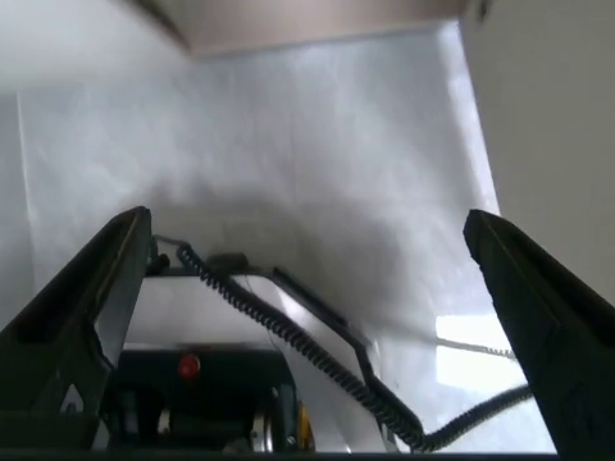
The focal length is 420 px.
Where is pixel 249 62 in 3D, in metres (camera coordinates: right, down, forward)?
(-0.104, -0.297, 0.736)

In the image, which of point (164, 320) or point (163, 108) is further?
point (163, 108)

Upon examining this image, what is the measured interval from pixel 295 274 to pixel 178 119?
1.170 ft

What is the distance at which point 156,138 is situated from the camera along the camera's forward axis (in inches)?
30.43

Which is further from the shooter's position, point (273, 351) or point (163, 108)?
point (163, 108)

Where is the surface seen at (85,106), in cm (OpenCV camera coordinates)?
(-42.9, -23.9, 78.4)

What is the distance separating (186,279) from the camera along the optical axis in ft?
1.794

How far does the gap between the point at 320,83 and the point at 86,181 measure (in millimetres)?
488

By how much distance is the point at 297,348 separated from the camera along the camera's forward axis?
0.505 metres

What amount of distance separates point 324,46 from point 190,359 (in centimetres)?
54.1

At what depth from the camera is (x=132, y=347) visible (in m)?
0.570

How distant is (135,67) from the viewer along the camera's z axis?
614 millimetres

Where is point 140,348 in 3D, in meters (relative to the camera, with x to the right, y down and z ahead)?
(-0.233, 0.165, 0.571)

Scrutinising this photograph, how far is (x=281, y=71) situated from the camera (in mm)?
729

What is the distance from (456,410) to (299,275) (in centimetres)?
35.5

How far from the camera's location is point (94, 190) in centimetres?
80.0

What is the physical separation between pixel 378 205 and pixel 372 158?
0.265 feet

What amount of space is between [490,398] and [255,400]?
0.421 metres

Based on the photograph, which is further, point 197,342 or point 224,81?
point 224,81

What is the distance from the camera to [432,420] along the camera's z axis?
0.746 m

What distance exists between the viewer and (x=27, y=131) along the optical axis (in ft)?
2.641
